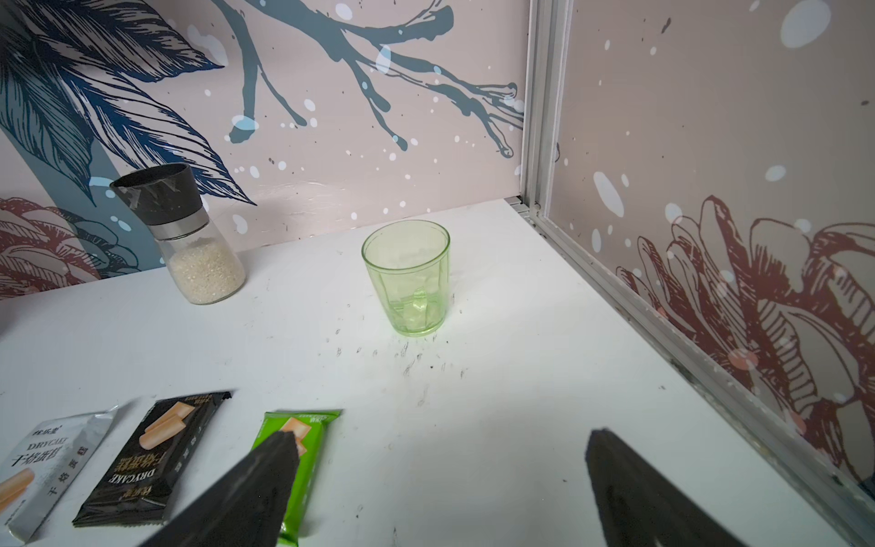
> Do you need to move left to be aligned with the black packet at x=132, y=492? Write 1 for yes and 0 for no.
1
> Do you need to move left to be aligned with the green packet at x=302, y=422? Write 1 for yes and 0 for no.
1
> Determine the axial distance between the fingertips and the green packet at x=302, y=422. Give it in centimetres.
7.9 centimetres
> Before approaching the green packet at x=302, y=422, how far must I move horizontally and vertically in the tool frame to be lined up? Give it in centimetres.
9.3 centimetres left, 9.0 centimetres down
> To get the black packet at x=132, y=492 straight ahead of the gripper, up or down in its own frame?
down
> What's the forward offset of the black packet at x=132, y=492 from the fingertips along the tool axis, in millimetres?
45 millimetres
